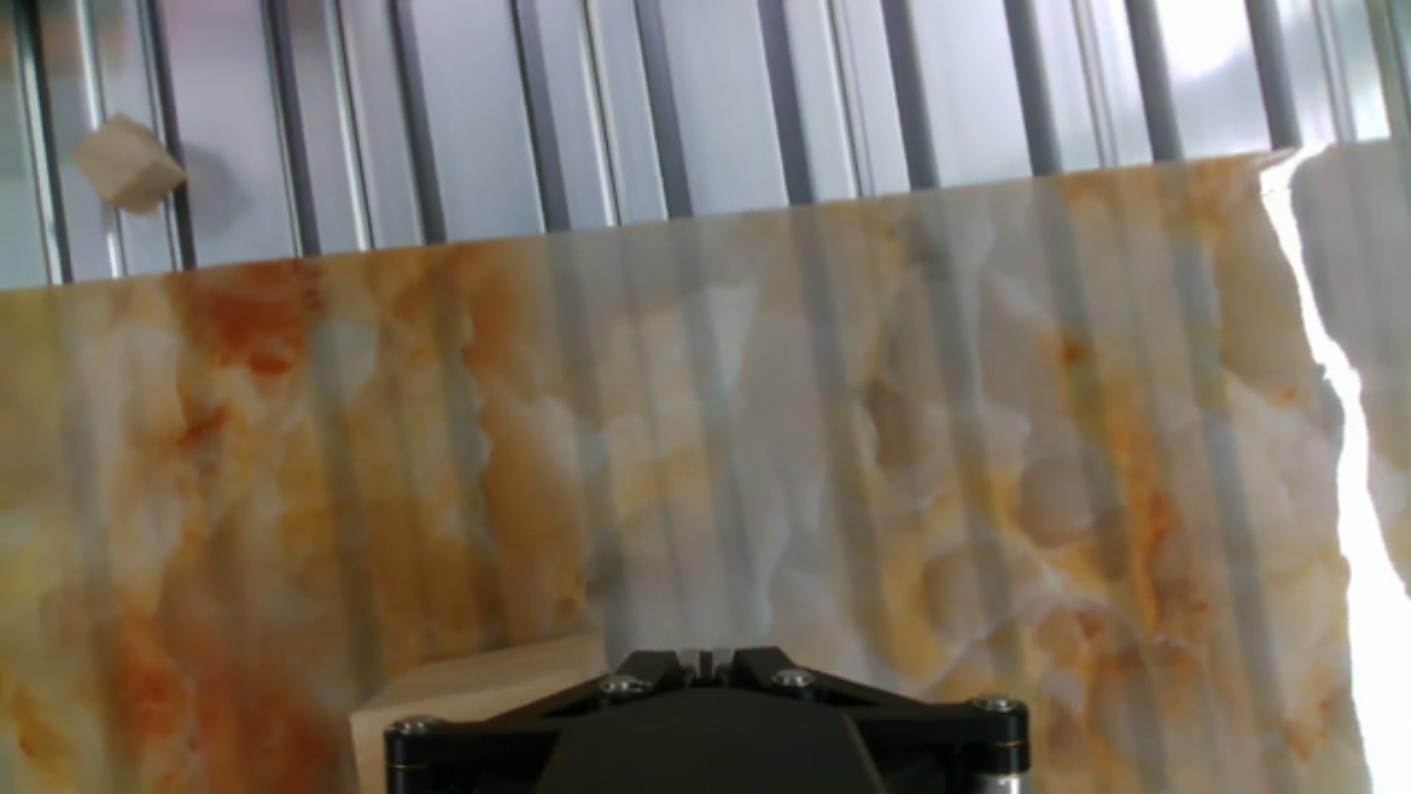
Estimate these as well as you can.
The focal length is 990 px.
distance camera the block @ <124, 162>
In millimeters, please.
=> 304 millimeters.
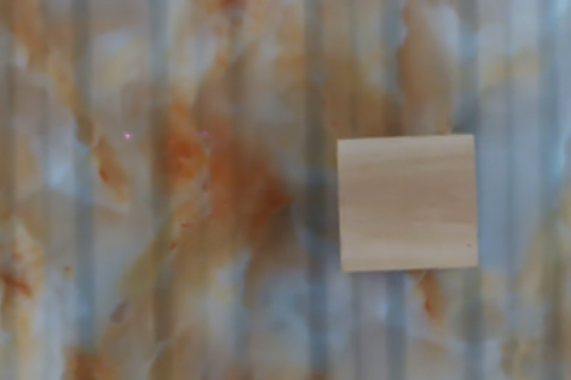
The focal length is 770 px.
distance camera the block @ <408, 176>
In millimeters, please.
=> 336 millimeters.
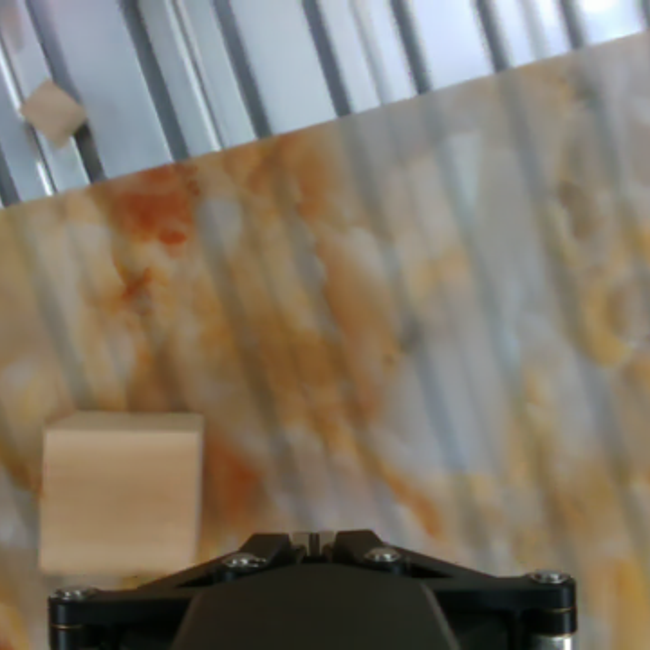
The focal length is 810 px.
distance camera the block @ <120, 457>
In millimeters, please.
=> 338 millimeters.
